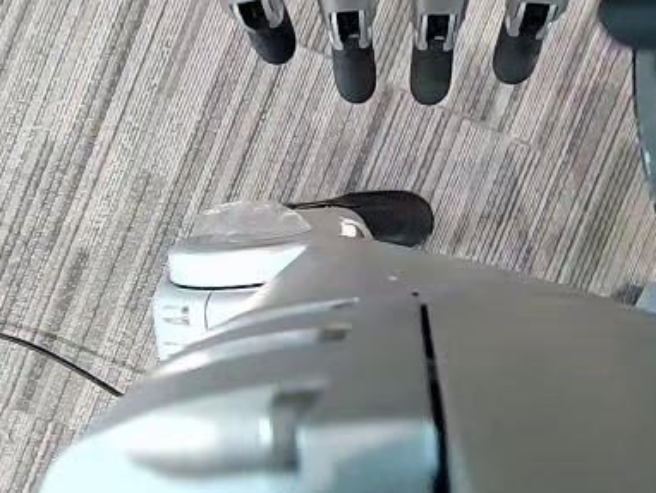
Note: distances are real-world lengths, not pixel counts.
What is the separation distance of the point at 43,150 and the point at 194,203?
0.153 metres

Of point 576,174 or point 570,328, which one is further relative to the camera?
point 576,174

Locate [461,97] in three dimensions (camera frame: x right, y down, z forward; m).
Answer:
(0.143, -0.162, 0.555)

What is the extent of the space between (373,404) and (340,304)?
1.83 inches

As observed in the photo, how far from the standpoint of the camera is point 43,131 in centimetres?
57.3

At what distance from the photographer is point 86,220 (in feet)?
1.907

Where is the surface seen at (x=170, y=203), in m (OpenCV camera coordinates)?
(-0.158, -0.045, 0.576)

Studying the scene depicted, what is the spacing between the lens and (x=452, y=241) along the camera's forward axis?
22.41 inches

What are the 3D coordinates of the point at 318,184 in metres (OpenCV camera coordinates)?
(-0.009, -0.066, 0.568)

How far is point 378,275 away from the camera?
15.9cm

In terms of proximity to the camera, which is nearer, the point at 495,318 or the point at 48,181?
the point at 495,318

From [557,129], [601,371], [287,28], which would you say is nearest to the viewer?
[601,371]

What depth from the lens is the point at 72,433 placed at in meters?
0.603

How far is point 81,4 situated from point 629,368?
62.0cm

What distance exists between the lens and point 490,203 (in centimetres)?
56.5

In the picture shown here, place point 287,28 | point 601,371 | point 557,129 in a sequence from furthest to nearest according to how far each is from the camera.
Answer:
point 557,129, point 287,28, point 601,371

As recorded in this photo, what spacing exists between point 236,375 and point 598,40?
2.029 ft

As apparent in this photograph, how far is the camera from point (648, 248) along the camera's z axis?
56.7cm

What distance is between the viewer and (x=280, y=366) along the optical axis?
7.2cm

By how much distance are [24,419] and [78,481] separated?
2.036 feet

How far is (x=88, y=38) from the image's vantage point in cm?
56.3

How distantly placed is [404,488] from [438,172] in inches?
20.87

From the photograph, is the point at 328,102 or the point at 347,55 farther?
the point at 328,102
